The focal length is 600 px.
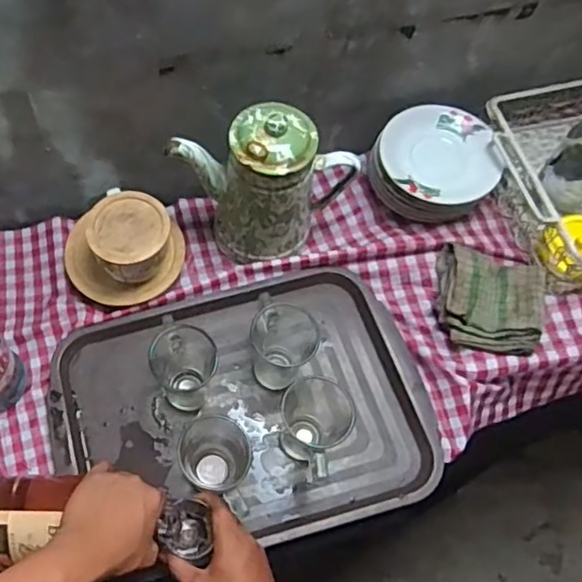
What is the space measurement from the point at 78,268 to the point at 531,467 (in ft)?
3.708

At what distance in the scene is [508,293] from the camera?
78.9cm

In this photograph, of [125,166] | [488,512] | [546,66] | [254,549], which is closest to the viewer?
[254,549]

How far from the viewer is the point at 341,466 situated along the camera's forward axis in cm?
71.5

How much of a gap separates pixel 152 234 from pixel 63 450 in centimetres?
27.5

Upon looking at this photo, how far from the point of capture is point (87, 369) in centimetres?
71.7

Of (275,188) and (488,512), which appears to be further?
(488,512)

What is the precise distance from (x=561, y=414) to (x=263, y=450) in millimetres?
948

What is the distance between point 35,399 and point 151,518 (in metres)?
0.247

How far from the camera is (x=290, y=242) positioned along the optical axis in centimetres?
79.7

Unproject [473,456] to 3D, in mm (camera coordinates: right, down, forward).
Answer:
(385, 367, 1409)

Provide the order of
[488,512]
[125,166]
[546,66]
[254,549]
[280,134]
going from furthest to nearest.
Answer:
1. [488,512]
2. [546,66]
3. [125,166]
4. [280,134]
5. [254,549]

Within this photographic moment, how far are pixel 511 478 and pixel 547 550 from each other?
17.6 centimetres

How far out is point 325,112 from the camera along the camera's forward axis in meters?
0.812

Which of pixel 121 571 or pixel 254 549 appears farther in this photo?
pixel 254 549

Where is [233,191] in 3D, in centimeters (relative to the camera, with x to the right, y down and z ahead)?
(-7.4, -11.9, 71.5)

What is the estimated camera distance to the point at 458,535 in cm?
139.5

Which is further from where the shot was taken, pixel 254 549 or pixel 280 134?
pixel 280 134

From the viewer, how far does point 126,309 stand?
74.0 cm

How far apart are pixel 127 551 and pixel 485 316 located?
1.601 feet

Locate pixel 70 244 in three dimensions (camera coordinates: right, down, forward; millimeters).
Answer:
(-298, -62, 761)

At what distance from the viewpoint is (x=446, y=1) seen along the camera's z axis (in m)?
0.707

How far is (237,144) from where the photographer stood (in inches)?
25.97
